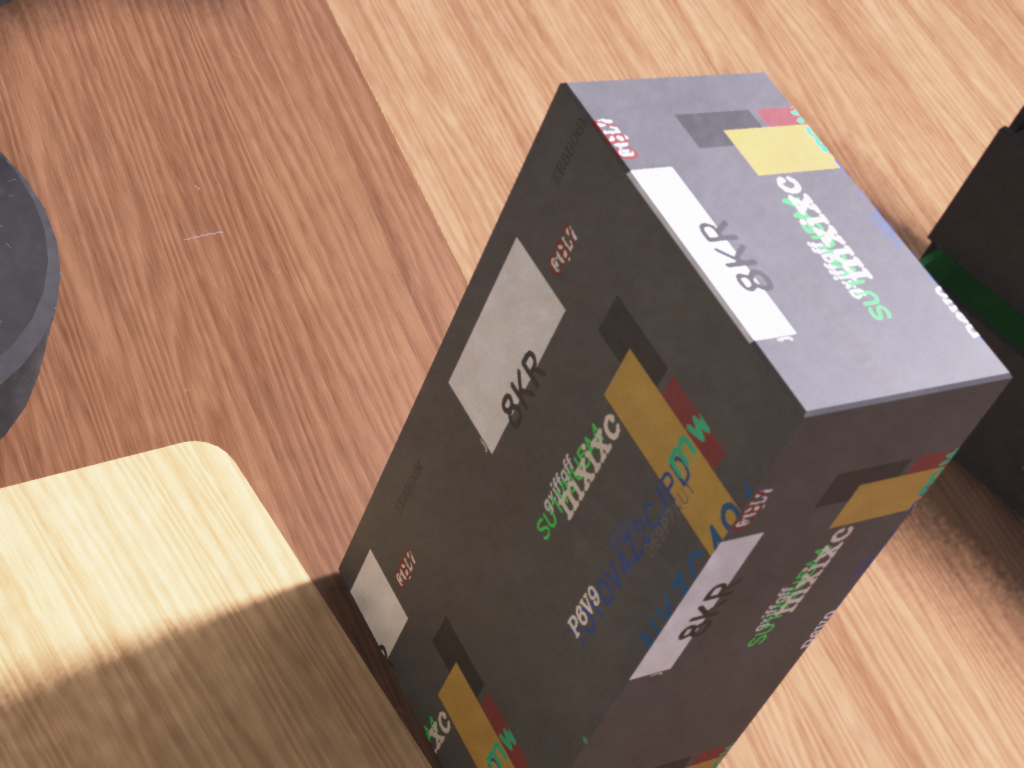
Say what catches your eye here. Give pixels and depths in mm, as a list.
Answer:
- box [657, 434]: 383 mm

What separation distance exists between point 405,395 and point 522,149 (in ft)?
5.304

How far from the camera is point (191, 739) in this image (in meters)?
0.454

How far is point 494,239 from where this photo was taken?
16.65 inches

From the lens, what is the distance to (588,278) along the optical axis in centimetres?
39.6

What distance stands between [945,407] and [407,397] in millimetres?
221

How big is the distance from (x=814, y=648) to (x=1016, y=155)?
538 millimetres

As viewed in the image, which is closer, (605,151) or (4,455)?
(605,151)

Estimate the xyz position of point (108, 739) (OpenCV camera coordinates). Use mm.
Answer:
(-95, 84, 446)

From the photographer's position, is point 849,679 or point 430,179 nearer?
point 849,679

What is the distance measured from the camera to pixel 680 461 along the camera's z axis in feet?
1.241

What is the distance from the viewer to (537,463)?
0.420m

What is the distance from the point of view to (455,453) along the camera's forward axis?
448 millimetres

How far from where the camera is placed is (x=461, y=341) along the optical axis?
1.443 feet

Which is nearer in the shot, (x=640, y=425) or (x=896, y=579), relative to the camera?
(x=640, y=425)

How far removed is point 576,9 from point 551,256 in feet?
6.722

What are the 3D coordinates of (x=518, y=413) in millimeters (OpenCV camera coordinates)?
(1, 7, 424)

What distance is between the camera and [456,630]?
0.459 metres
